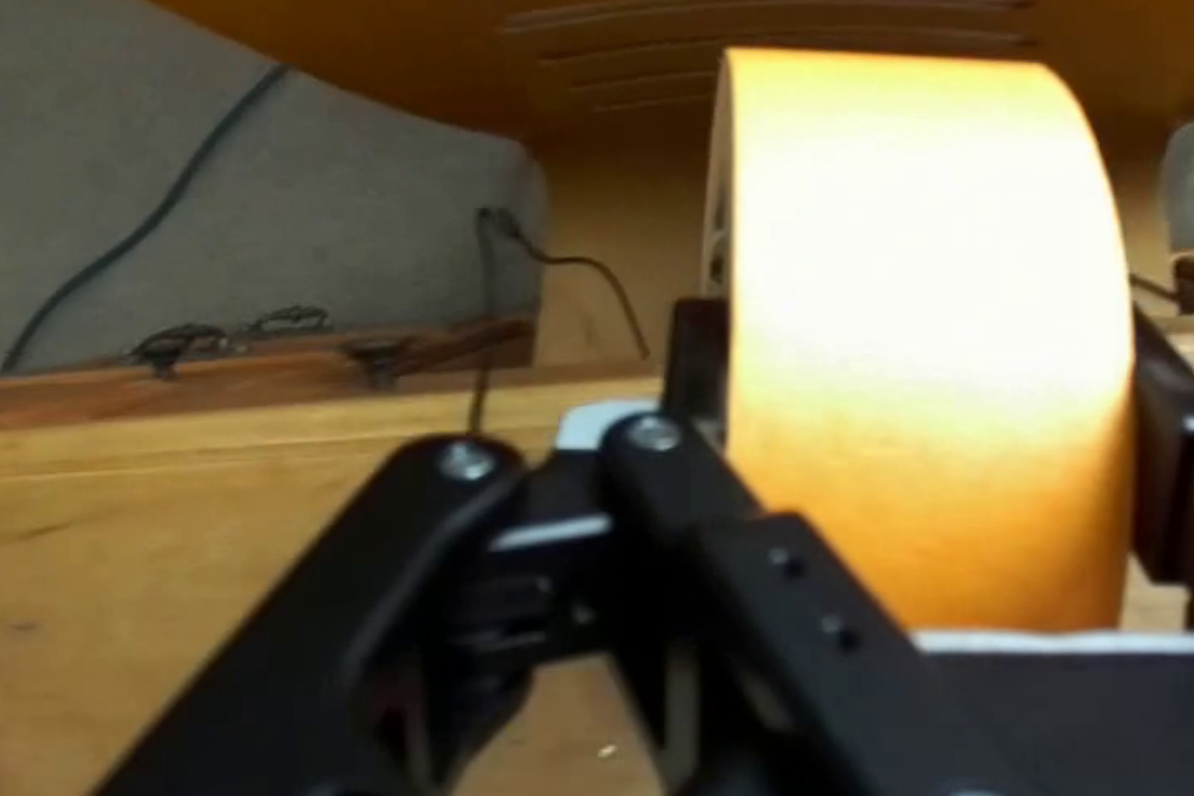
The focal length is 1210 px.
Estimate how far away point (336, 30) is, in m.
0.470
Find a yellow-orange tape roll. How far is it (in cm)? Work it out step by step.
Pixel: (928, 334)
Opposite edges: (729, 340), (1132, 340)
Apparent span = 1132 - 729 = 403 px
True span ≈ 4.8 cm
Depth = focal length × true span / apparent span = 1210 × 4.8 / 403 = 14.4 cm
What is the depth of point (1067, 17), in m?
0.438
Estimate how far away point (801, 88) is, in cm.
16.4
